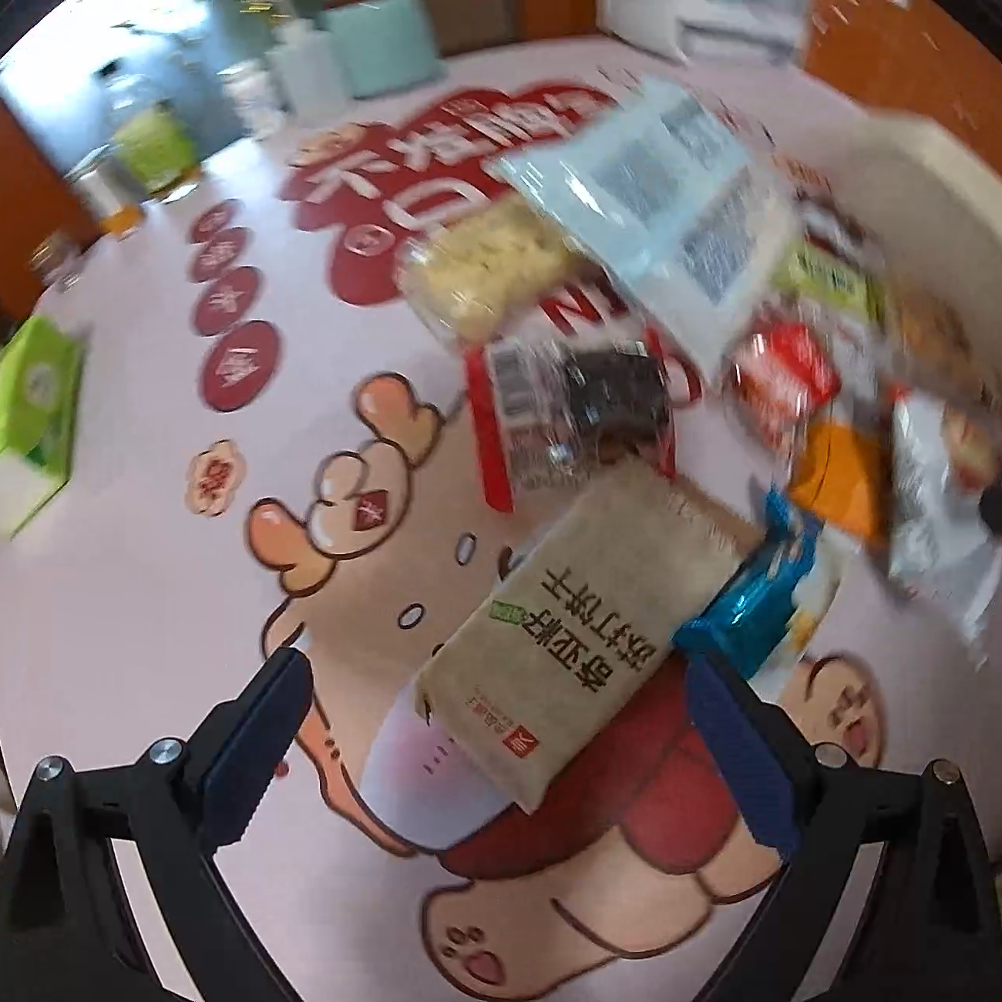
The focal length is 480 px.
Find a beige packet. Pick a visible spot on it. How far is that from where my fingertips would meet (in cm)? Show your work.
Where the fingertips would meet: at (491, 646), depth ≈ 13.1 cm
Beige packet: at (562, 645), depth ≈ 14.6 cm
Forward = object depth - fingertip depth = 14.6 - 13.1 = 1.5 cm
Right of the fingertips ≈ 2.3 cm
Down from the fingertips ≈ 0.4 cm
Straight-line distance = √(forward² + right² + down²) = √(1.5² + 2.3² + 0.4²) = 2.8 cm
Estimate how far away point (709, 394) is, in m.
0.18
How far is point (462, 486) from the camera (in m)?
0.18
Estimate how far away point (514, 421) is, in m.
0.19
